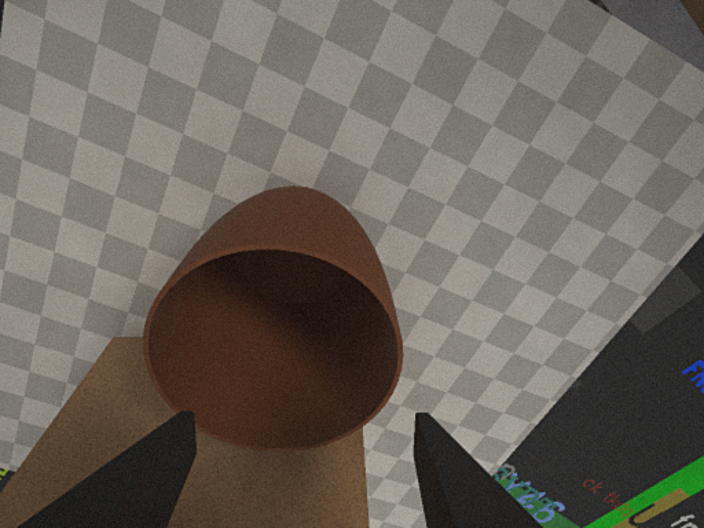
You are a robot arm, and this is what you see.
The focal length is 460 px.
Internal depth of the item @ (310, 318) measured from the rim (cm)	9.0 centimeters
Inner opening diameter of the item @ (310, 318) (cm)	8.5 centimeters
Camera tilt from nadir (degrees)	27°
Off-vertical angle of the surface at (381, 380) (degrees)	1°
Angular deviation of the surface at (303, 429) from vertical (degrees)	0°
